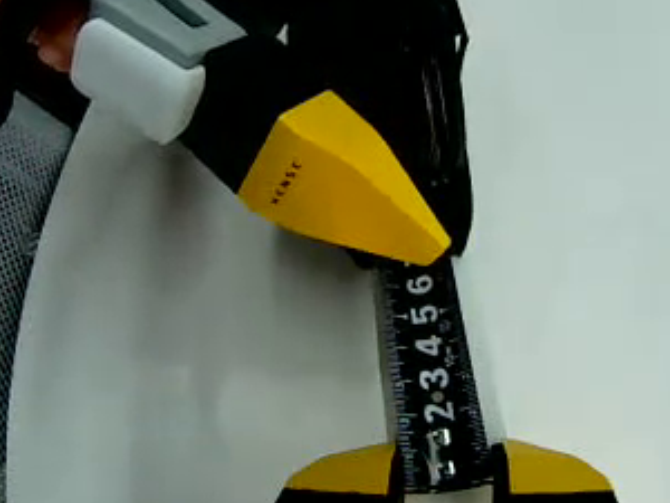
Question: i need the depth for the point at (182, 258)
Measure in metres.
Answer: It's roughly 0.184 metres from the lens.

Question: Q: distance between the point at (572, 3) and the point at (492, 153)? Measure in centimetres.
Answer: Roughly 11.2 centimetres in a straight line.

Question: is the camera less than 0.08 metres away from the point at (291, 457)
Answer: no

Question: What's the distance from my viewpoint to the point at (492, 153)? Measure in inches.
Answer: The point at (492, 153) sits about 6.6 inches away.

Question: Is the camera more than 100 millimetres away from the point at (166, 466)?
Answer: yes

